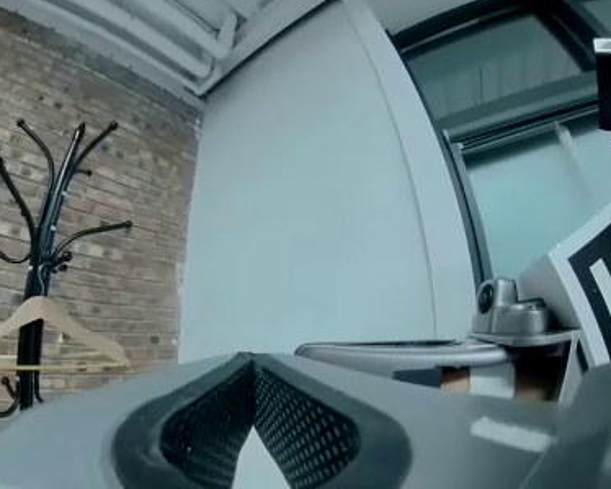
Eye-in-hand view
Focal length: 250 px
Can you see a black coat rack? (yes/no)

Yes

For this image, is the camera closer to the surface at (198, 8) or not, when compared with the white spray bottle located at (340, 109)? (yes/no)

Can't see any white spray bottle

